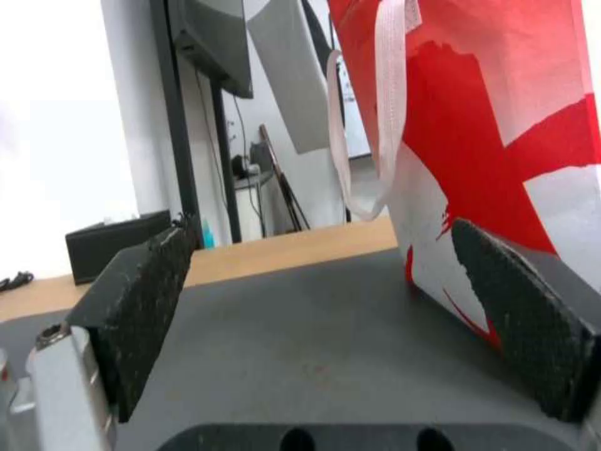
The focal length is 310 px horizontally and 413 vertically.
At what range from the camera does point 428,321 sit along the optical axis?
354mm

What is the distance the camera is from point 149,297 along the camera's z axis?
0.295ft

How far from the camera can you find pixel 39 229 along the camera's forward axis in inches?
33.07

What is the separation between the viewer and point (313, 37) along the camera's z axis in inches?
62.58

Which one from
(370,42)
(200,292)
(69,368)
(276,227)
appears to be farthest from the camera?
(276,227)

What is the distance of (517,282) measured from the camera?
8.8 centimetres

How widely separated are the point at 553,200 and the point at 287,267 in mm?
445

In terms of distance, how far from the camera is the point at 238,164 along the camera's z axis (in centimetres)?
210.0

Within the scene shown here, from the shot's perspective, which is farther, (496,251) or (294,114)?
(294,114)

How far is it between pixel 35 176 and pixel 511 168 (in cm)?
106.5

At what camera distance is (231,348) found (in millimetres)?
374

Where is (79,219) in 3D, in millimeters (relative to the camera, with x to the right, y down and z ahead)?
(-615, -9, 836)

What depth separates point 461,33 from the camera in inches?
8.43

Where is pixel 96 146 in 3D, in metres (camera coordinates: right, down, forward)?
(-0.548, -0.156, 0.810)

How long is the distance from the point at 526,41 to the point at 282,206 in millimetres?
2865

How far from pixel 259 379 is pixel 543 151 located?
0.279 m

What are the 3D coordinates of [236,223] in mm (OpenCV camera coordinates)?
(-323, -1, 1524)

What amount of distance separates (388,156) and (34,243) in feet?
3.327

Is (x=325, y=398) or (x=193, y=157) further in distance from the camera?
(x=193, y=157)

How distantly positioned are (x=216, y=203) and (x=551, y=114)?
1282 mm

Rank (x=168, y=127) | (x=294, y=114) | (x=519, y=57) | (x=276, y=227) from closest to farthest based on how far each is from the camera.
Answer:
1. (x=519, y=57)
2. (x=168, y=127)
3. (x=294, y=114)
4. (x=276, y=227)

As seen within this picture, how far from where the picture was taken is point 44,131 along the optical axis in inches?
31.72

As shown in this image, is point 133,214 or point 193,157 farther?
point 193,157
